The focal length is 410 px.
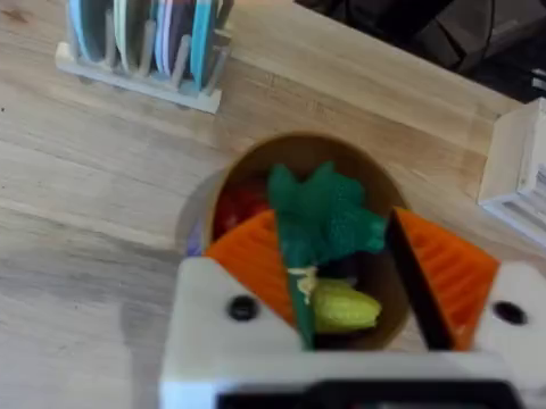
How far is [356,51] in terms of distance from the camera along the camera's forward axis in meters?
0.43

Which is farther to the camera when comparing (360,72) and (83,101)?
(360,72)

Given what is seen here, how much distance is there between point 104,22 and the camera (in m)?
0.26

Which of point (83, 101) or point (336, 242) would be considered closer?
point (336, 242)

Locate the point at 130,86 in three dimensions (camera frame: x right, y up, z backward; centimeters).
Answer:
(-11.2, 9.3, -31.8)

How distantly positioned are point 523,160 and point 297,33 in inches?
9.61

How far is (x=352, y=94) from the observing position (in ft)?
1.35

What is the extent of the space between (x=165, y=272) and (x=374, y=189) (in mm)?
158

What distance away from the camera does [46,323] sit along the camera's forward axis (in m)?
0.26

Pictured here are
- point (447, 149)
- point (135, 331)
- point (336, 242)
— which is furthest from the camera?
point (447, 149)

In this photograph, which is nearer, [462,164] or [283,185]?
[283,185]

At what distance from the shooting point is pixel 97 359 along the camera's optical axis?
264 mm

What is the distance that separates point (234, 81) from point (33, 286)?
23.0 cm

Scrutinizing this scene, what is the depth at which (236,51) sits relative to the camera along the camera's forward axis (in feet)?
1.22

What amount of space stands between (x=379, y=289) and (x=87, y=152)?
0.752 ft

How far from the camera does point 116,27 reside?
9.82 inches

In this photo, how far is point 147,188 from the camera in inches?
12.11

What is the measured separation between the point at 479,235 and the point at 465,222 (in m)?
0.02

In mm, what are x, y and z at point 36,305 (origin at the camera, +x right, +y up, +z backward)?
(-155, -66, -258)

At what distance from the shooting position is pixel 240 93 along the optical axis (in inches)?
14.28

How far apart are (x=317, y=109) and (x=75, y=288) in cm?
25.7

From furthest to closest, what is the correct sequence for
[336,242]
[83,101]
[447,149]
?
[447,149] → [83,101] → [336,242]

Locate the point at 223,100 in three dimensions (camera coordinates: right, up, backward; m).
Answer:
(-0.043, 0.089, -0.354)
